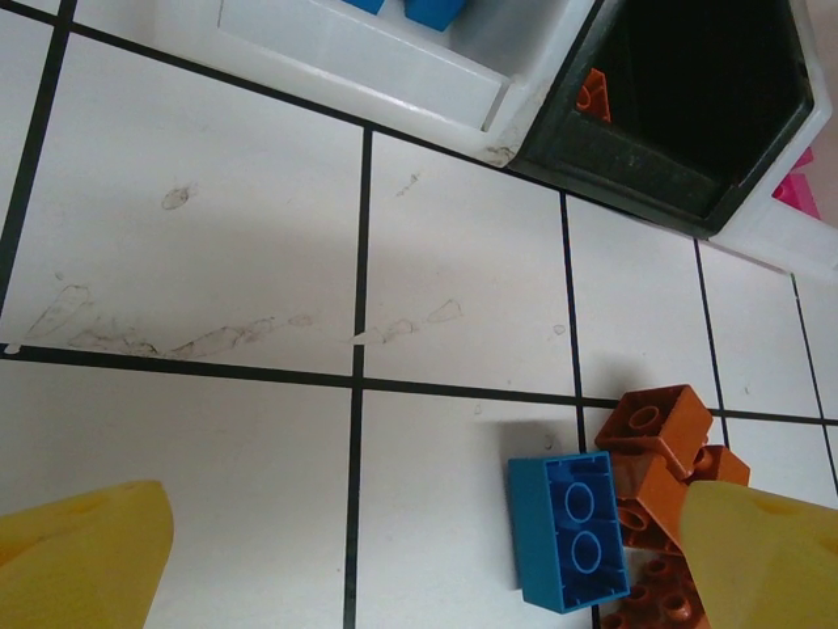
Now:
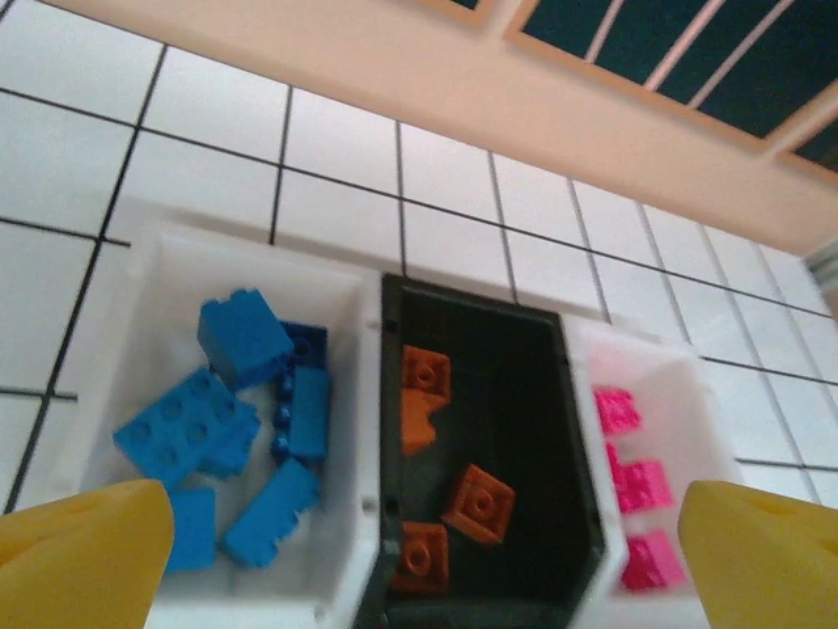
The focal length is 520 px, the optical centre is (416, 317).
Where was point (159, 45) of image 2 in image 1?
out of view
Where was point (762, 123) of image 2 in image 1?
out of view
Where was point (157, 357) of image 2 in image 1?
out of view
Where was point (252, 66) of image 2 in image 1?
out of view
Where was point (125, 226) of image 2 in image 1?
out of view
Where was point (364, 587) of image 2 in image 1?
[574, 48]
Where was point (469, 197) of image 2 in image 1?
out of view
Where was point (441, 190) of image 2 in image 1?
out of view
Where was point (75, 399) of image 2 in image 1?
out of view
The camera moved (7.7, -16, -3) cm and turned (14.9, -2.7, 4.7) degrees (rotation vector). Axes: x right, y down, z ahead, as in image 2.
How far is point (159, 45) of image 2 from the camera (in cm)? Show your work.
Same point in image 1: out of view, so can't triangulate
Depth ≈ 40.6 cm
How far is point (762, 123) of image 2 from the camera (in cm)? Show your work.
Same point in image 1: out of view, so can't triangulate
Depth ≈ 52.4 cm
